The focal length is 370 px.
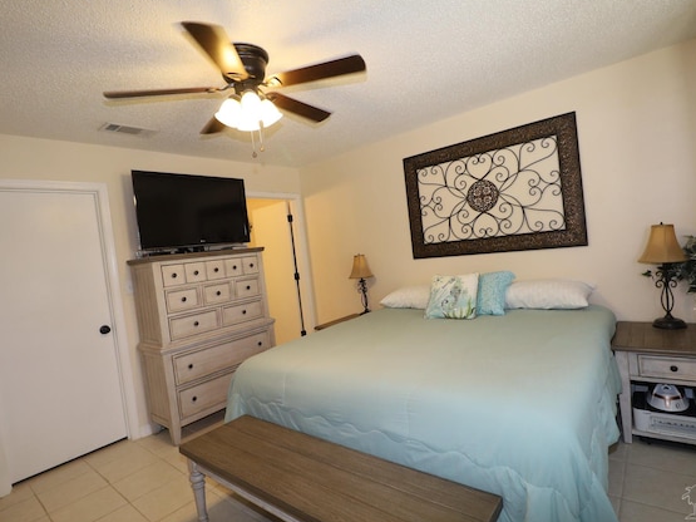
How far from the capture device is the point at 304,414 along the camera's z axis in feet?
6.09

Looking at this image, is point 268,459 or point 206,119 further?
point 206,119

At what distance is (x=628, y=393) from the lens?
7.18 ft

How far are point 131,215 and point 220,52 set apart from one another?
229cm

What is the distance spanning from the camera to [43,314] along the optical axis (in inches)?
108

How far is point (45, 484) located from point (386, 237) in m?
3.32

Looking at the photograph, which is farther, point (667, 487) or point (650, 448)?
point (650, 448)

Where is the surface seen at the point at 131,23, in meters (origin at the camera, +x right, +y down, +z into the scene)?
(-0.93, -1.03, 1.60)

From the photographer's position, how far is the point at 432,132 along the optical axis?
341 cm

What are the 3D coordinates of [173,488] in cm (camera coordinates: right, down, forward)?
(-109, 143, 234)

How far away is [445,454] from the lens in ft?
4.63

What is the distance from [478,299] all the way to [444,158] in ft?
4.47

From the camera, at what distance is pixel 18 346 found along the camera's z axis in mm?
2634

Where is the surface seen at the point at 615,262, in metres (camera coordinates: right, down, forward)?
(1.93, 0.01, 2.65)

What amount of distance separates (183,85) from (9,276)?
1844 millimetres

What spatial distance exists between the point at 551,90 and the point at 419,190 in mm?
1296

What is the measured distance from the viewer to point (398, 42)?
197 cm

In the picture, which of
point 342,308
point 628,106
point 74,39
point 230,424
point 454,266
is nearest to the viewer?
point 74,39

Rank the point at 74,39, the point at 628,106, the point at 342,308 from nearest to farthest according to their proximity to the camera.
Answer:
the point at 74,39 < the point at 628,106 < the point at 342,308

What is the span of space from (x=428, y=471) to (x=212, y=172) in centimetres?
334

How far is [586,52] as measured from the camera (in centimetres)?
230

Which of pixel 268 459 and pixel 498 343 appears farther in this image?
pixel 498 343

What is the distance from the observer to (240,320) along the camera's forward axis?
11.3ft
